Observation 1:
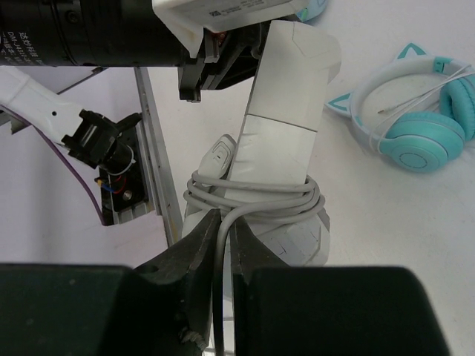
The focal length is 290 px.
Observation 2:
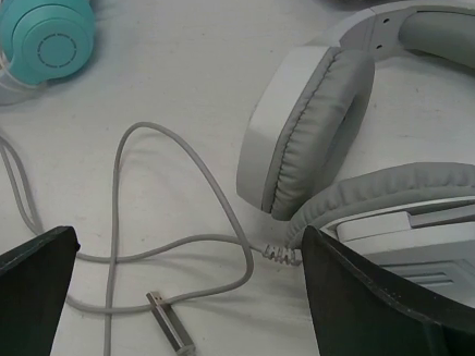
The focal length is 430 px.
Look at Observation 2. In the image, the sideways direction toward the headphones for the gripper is left.
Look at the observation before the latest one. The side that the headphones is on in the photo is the right.
